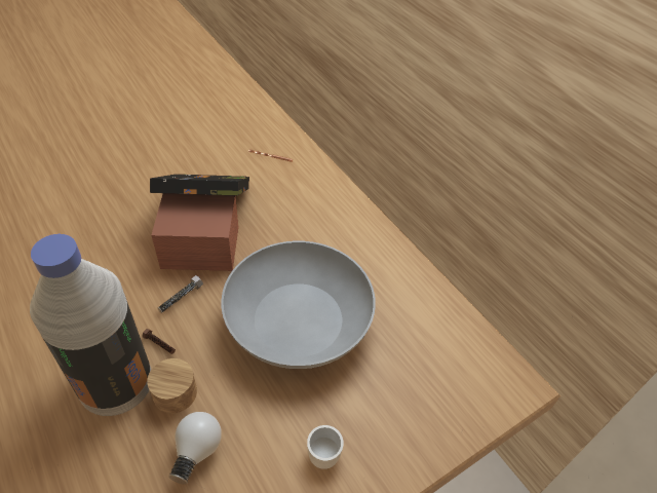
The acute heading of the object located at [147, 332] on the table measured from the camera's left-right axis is 34 degrees.
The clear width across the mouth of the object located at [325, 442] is 2.7 centimetres.
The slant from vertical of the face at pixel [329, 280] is 50 degrees.
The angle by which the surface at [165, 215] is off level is 0 degrees.
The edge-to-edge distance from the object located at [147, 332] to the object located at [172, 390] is 2.0 centimetres.
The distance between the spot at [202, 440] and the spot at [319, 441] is 10.3 centimetres.
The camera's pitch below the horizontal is 48 degrees.
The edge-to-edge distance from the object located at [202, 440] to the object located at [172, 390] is 1.8 centimetres.
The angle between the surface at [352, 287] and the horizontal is 49 degrees.
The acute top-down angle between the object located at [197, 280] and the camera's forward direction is 37 degrees.
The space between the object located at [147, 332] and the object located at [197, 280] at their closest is 2.2 centimetres.
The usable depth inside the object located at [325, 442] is 1.8 centimetres.
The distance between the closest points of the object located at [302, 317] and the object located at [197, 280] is 4.5 centimetres.
